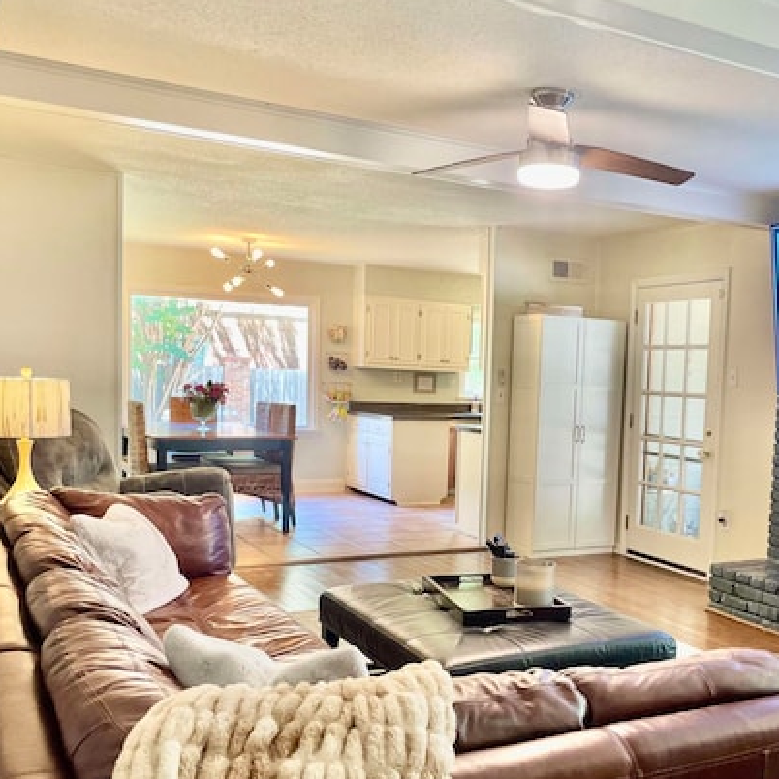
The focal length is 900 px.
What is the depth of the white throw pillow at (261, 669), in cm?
175.7
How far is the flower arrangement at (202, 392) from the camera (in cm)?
746.9
